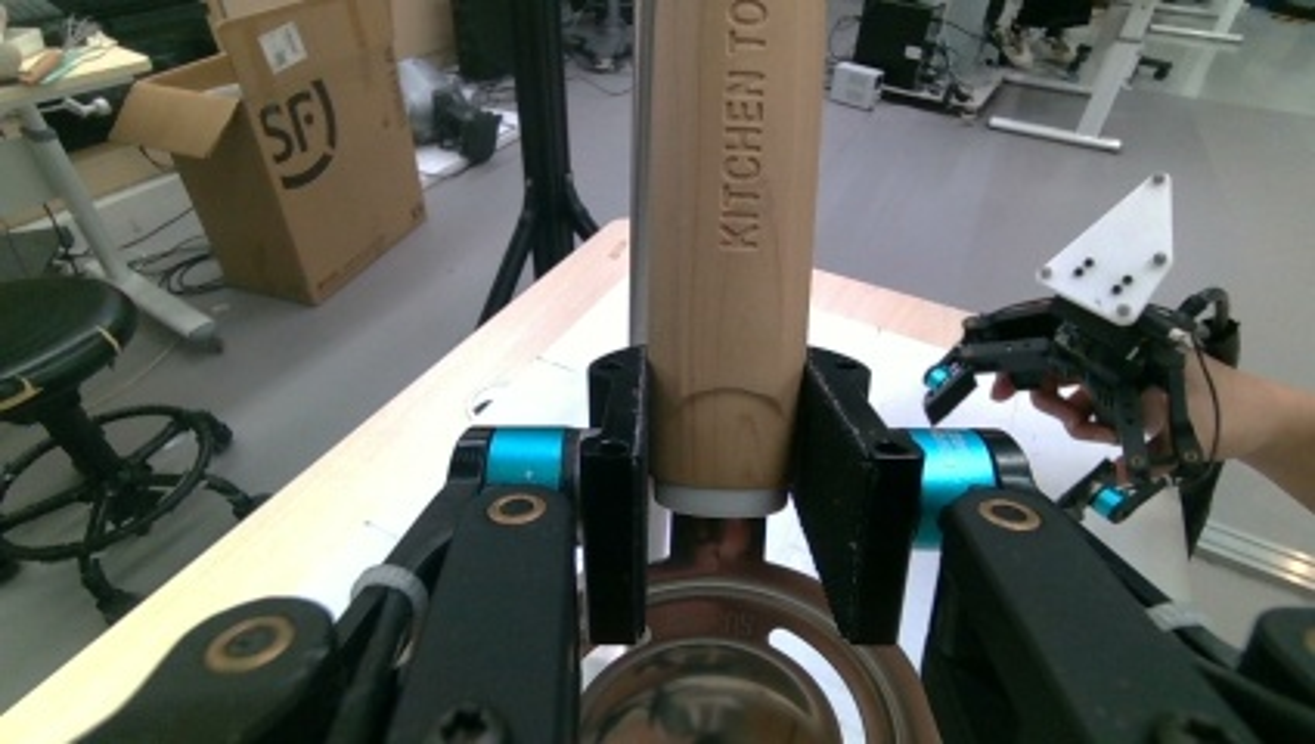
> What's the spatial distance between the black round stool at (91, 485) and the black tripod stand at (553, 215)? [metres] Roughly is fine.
Close to 0.94 m.
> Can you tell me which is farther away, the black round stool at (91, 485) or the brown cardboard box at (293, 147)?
The brown cardboard box is more distant.
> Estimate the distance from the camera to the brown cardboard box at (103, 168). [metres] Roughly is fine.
I'd estimate 2.02 m.
